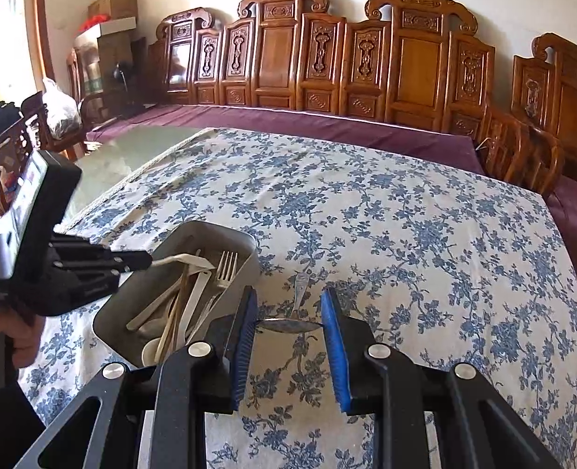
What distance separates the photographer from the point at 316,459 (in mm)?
198

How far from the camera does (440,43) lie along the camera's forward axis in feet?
3.00

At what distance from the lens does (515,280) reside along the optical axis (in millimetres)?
332

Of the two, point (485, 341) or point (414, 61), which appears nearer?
point (485, 341)

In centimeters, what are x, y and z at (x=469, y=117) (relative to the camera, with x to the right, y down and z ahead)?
(79.6, -50.7, 99.5)

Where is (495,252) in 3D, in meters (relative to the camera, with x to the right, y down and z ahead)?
(0.342, 0.032, 0.383)

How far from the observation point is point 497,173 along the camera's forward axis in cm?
73.8

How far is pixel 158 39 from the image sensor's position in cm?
149.7

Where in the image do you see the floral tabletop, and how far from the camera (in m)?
(430, 238), 0.419 m

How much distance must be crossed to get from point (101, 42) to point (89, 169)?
1.42 meters

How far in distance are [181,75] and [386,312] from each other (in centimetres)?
185.0

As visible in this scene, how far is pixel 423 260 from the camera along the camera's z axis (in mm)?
382

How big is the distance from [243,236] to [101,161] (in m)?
0.67

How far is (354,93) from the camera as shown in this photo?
119.0 cm

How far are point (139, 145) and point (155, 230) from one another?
19.50 inches

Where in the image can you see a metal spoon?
[291, 324]

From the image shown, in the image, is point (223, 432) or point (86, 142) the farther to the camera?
point (86, 142)

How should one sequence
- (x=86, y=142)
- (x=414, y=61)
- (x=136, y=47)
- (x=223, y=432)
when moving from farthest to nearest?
(x=136, y=47)
(x=86, y=142)
(x=414, y=61)
(x=223, y=432)

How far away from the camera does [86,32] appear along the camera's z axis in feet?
4.04
